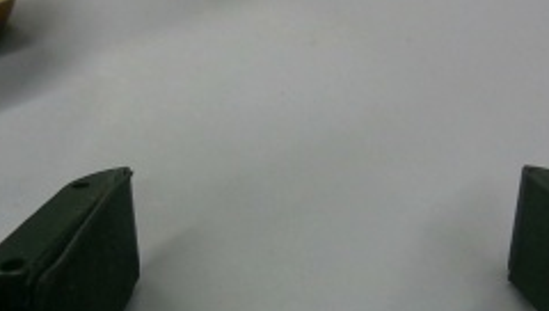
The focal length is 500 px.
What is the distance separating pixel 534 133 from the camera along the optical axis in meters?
0.13

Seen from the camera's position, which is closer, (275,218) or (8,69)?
(275,218)

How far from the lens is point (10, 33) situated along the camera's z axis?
0.504 ft

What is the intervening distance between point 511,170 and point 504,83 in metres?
0.03

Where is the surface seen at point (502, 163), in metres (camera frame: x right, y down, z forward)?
(0.056, 0.002, 0.121)

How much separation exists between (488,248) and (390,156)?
3.1 cm

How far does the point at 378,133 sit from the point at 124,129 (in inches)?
2.57

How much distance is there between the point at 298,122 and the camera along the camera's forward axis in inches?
5.11

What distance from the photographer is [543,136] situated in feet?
0.41

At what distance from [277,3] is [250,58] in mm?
28

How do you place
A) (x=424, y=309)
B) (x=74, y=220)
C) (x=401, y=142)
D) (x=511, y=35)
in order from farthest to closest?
(x=511, y=35) > (x=401, y=142) > (x=424, y=309) > (x=74, y=220)

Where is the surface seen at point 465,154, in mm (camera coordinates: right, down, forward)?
(48, 0, 123)

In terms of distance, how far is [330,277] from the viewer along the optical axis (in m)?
0.10

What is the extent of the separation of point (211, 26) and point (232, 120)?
1.58 inches

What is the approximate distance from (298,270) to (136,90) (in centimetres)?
6.9

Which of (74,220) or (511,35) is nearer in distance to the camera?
(74,220)

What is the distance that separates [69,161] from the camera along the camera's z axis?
12.3cm

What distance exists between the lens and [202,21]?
15.6cm

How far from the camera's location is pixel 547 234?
0.08 meters

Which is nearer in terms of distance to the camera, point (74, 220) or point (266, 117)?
point (74, 220)

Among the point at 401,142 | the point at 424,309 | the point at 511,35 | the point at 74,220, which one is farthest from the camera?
the point at 511,35

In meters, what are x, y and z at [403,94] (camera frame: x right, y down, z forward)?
(0.036, -0.017, 0.136)

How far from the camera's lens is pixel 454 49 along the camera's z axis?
0.15m
